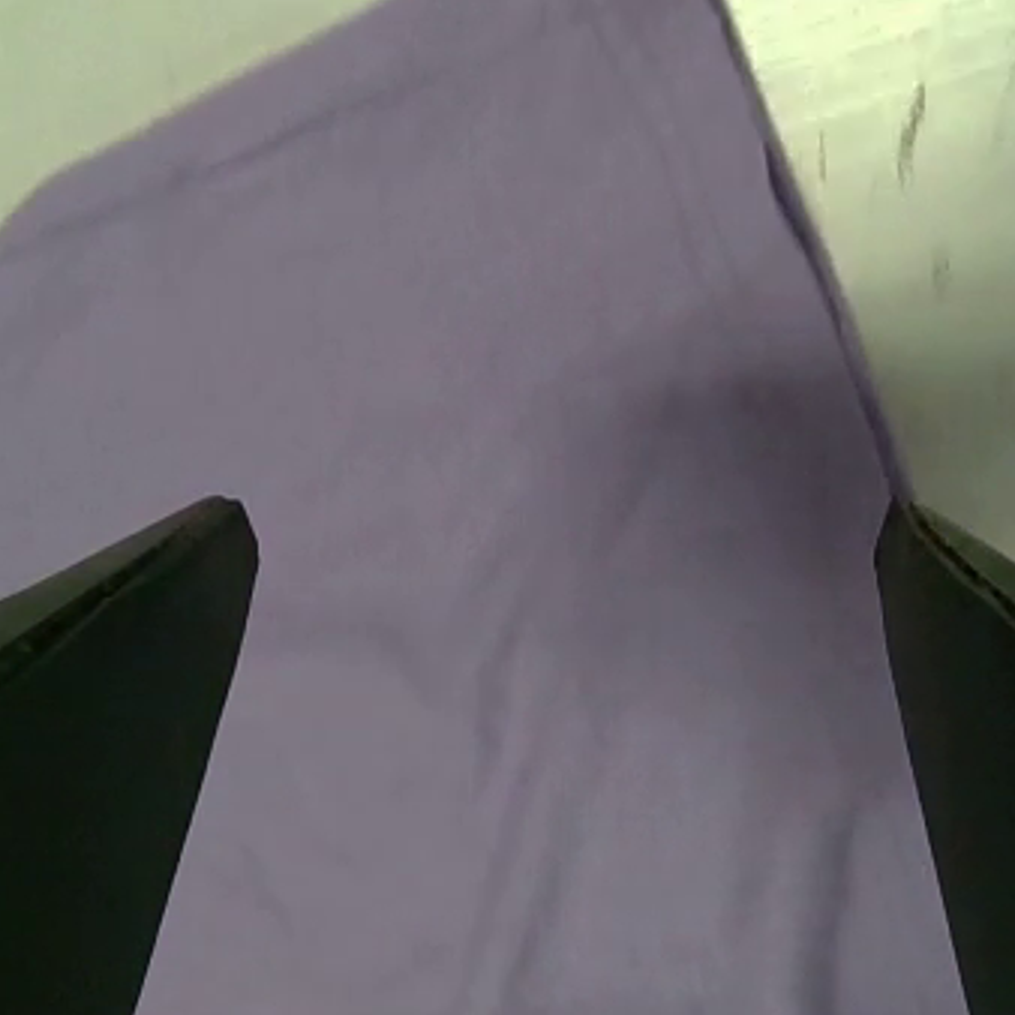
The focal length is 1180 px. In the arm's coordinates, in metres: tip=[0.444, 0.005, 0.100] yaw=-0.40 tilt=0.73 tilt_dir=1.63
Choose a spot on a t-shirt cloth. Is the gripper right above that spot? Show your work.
T-shirt cloth: pixel (463, 292)
Where the gripper would land: (742, 386)
Offset right in the image ≈ -0.060 m
Offset up in the image ≈ 0.014 m
Image right, in the arm's axes = (cos(yaw), sin(yaw)) = (cos(-0.40), sin(-0.40)) = (0.921, -0.389)
Image up, in the arm's axes = (-sin(yaw), cos(yaw)) = (0.389, 0.921)
Move = offset right × image right + offset up × image up = -0.060 × (0.921, -0.389) + 0.014 × (0.389, 0.921) = (-0.050, 0.036) m
Target = tip + move = (0.444, 0.005) + (-0.050, 0.036) = (0.394, 0.041) m
Distance to move = √((-0.050)² + 0.036²) = 0.062 m
Lined up (within 0.02 m)? 0.062 ≥ 0.02, so no
